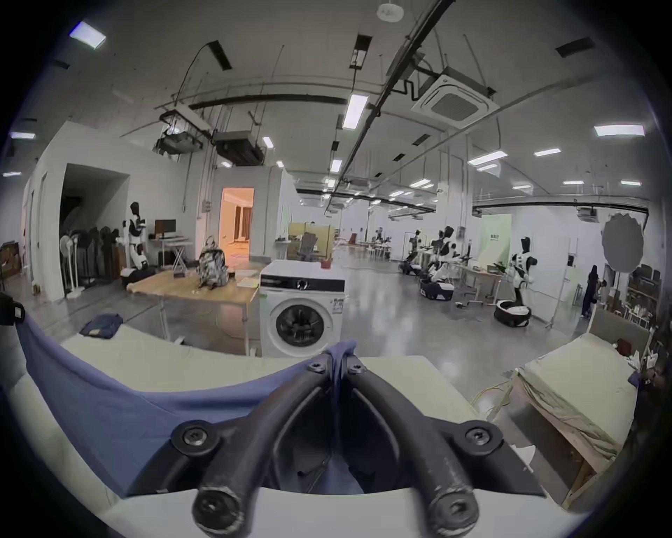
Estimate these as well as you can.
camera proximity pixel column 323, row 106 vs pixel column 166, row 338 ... pixel column 166, row 338
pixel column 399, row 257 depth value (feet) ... 24.0
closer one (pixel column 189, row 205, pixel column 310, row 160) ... pixel column 189, row 205
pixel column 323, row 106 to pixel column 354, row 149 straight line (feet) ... 6.1
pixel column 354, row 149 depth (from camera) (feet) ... 17.2
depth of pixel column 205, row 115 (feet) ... 12.8
